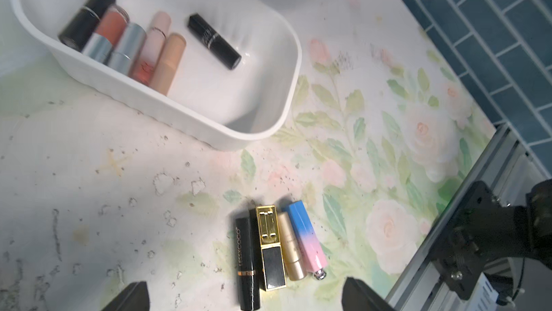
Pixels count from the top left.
shift to point the jaws at the white storage box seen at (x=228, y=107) = Left: 0.8 inches, up: 0.5 inches.
lateral gap from the gripper to the lipstick seen at (x=314, y=257) = Right: 2.9 inches.
TCP to the white storage box along tool axis = 8.1 inches.
approach-axis distance from the gripper tips to the lipstick seen at (x=314, y=257) = 4.2 inches.
